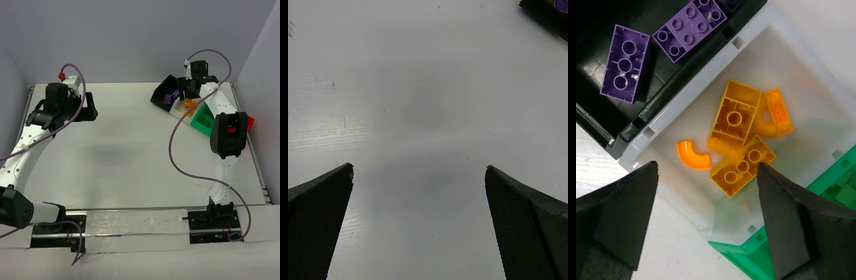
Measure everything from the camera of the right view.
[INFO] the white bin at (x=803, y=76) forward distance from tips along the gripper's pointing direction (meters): 0.069
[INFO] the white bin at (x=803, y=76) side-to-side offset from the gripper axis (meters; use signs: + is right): +0.074
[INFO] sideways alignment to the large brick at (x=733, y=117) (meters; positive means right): +0.022
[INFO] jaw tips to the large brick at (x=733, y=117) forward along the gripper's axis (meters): 0.065
